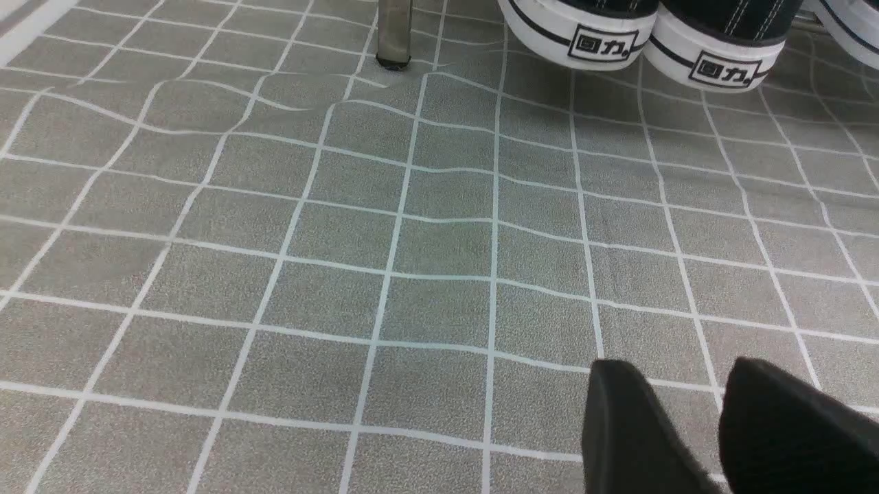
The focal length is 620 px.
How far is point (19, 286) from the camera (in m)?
0.260
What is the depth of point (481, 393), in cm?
25.2
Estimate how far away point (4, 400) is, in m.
0.226
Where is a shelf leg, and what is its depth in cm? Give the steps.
Pixel: (394, 35)
Opposite edges: (376, 34), (411, 35)
Size in pixels = √((411 - 376)² + (35 - 34)²) = 35 px
True size ≈ 2.3 cm
Distance from the camera = focal length · true size / size in pixels = 620 · 2.3 / 35 = 40.7 cm
